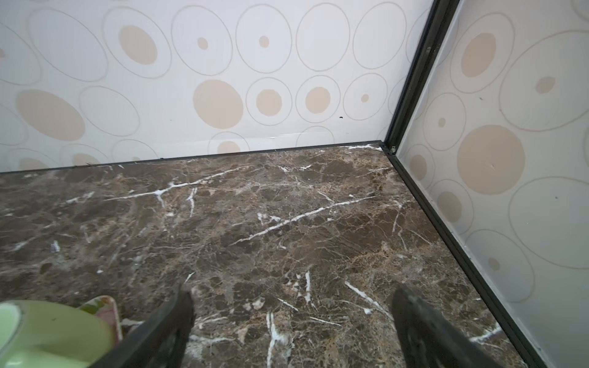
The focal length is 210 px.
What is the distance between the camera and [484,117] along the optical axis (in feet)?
1.069

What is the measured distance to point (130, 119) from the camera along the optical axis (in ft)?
1.472

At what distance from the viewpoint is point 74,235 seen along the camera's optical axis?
0.346m

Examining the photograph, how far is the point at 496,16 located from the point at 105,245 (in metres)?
0.681

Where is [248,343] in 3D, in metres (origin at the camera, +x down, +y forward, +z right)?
(0.181, 0.247, -0.055)

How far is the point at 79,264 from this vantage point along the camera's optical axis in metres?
0.311

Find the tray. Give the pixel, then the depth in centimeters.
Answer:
(103, 306), 26.4 centimeters

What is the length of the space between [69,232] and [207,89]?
34.0 cm

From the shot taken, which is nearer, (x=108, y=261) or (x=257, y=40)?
(x=108, y=261)

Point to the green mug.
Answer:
(48, 331)

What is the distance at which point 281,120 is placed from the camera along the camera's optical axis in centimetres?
49.2

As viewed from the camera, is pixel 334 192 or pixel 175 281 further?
pixel 334 192

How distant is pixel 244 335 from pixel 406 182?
387 millimetres

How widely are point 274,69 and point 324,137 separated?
0.196 metres

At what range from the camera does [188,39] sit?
14.58 inches

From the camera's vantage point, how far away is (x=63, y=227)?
14.00 inches

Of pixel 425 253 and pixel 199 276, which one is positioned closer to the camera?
pixel 199 276

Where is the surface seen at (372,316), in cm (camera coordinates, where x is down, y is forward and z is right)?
(16.1, 26.5, 10.0)

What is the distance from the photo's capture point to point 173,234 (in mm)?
347
